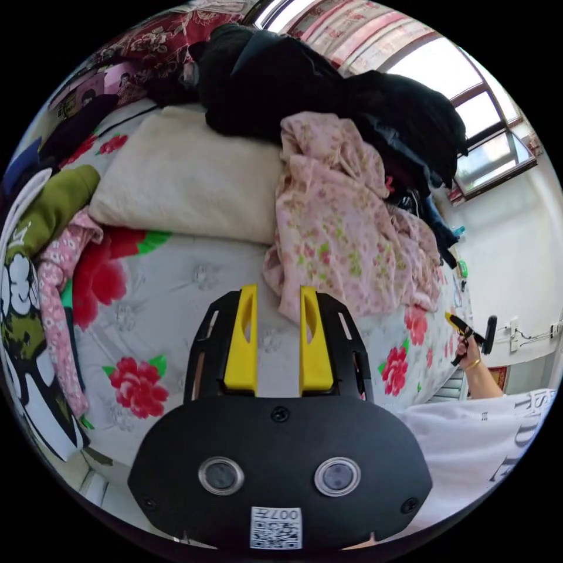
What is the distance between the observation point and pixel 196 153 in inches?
7.52

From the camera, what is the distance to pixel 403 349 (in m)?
0.339

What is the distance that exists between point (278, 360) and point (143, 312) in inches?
7.46

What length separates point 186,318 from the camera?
18.1 centimetres

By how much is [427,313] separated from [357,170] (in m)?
0.514

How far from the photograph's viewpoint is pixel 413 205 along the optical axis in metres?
0.477

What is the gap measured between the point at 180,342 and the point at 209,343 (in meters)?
0.136

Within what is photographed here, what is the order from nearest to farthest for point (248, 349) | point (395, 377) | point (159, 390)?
point (248, 349)
point (159, 390)
point (395, 377)

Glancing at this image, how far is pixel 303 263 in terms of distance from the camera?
0.233 m

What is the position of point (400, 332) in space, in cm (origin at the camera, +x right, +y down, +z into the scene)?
(29.4, 11.3, 34.4)

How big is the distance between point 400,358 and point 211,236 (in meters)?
0.479

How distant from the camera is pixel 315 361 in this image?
0.071m

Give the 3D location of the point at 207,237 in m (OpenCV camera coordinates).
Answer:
(-0.105, -0.069, 0.211)

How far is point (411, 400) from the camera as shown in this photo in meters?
0.331

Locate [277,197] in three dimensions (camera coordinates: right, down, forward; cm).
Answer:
(-0.8, -13.8, 23.5)

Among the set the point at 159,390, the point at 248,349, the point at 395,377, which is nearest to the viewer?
the point at 248,349

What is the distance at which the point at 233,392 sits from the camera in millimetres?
60

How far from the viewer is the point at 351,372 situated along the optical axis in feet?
0.215

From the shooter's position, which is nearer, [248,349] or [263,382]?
[248,349]

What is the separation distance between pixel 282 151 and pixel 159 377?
1.344 feet

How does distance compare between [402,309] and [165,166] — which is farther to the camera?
[402,309]

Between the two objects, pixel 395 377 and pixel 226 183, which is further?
pixel 395 377

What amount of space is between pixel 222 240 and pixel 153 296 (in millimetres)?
119
